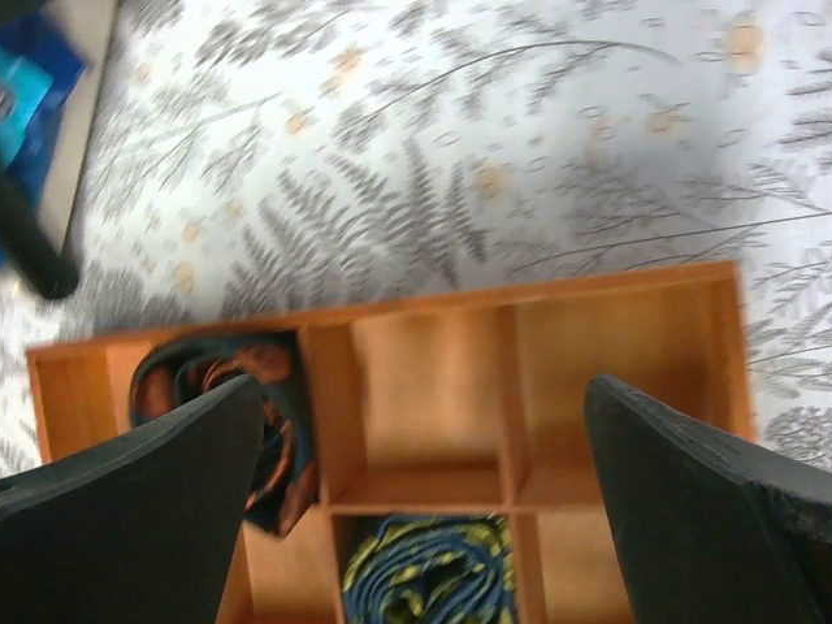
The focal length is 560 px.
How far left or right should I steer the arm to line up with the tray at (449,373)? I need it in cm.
Right by 1.2 cm
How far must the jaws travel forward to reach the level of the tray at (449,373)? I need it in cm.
Around 7.3 cm
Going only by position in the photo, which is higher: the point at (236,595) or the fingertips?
The fingertips
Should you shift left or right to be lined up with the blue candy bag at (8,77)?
Left
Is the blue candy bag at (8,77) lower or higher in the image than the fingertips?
Higher
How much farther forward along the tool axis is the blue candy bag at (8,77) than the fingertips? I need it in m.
Around 0.193 m
